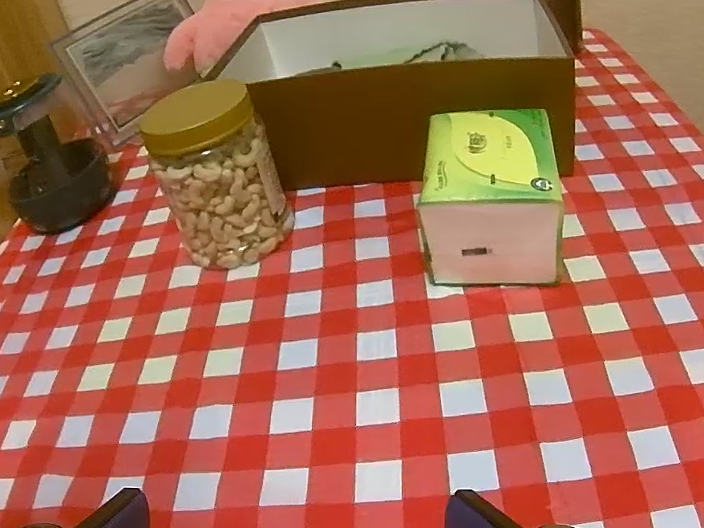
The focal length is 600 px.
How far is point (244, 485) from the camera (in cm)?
35.9
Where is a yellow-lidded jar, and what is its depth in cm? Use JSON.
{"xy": [203, 135], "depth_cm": 42.7}
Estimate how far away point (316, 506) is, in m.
0.337
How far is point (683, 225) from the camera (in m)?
0.415
